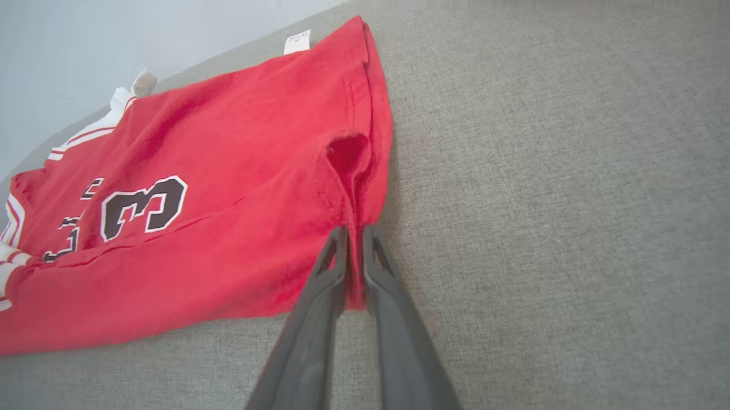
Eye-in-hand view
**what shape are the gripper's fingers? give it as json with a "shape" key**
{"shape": "long and tapered, narrowing toward the tips"}

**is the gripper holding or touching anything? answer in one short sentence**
yes, it's pinching a fold of red cloth between its fingertips.

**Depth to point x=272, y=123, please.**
about 207 millimeters

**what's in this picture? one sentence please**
a gripper is pinching the edge of a red sports jersey with black and white lettering, which is lying on a grey, fabric-like surface.

